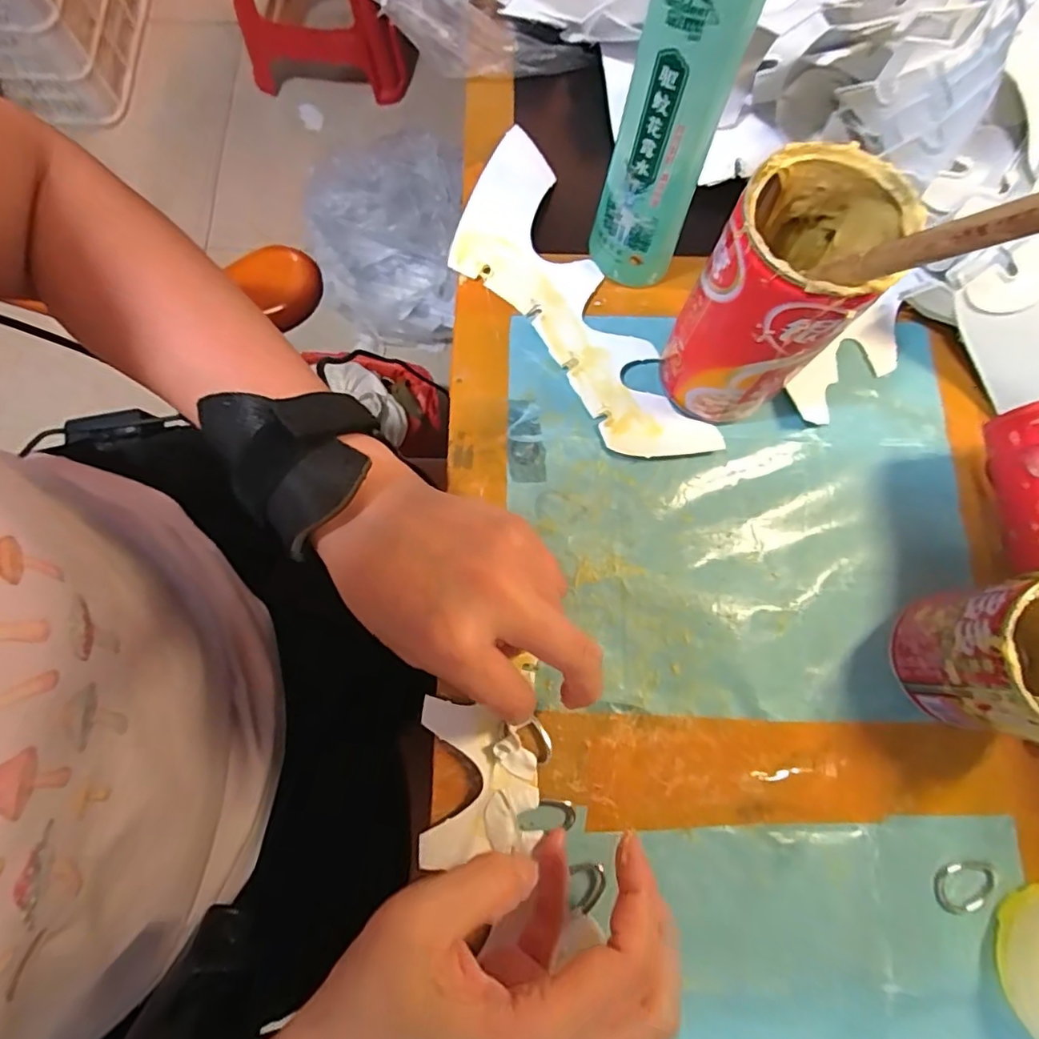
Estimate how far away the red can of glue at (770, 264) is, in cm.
26.0
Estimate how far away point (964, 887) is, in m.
0.26
